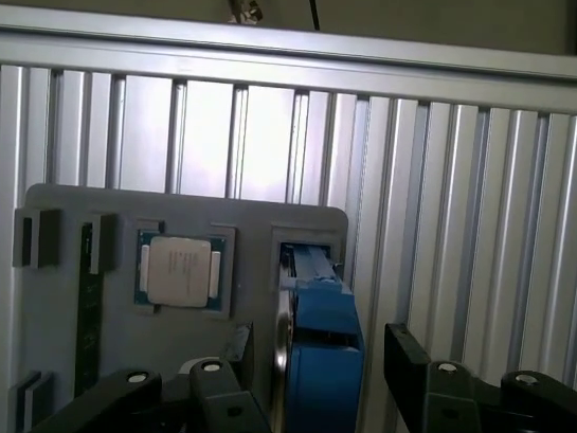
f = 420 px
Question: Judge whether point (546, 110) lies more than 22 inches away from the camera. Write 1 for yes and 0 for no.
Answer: 0

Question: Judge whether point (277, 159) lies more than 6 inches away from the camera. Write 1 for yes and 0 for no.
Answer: 1

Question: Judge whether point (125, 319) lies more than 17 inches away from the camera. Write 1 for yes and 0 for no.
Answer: 0

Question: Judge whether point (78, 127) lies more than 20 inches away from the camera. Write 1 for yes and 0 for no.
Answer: 0

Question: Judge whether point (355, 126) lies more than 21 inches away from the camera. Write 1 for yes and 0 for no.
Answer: 0

